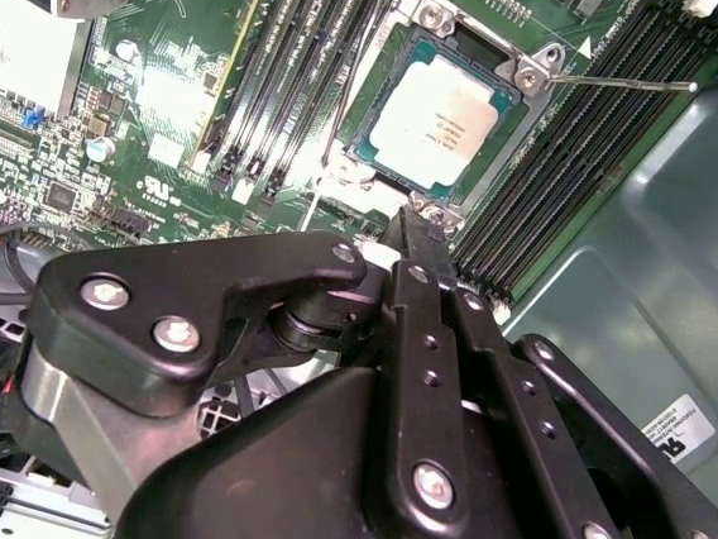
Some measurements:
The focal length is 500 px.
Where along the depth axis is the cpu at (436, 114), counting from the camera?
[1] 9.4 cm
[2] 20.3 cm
2
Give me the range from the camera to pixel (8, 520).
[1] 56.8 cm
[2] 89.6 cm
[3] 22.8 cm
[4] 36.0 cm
3
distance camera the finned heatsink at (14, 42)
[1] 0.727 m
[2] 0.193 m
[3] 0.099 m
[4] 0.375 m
2
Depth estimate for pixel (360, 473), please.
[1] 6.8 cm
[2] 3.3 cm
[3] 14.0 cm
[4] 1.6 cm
1
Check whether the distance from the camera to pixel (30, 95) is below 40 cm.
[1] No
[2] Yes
2
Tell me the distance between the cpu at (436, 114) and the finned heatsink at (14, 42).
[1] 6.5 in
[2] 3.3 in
1
